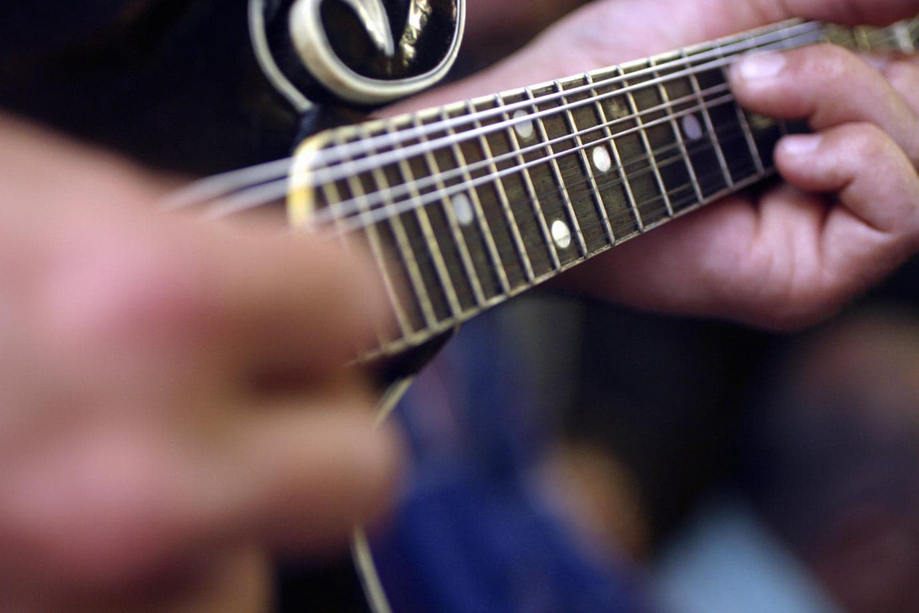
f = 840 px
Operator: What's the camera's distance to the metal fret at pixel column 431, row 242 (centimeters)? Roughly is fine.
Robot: 15 cm
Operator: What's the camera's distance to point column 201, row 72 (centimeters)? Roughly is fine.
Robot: 15 cm
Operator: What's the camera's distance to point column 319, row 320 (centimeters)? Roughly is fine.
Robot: 12 cm
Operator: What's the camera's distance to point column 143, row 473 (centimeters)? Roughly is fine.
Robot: 10 cm
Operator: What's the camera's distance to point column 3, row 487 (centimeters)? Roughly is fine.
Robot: 10 cm
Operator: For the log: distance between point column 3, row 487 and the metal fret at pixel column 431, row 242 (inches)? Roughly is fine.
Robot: 3 in
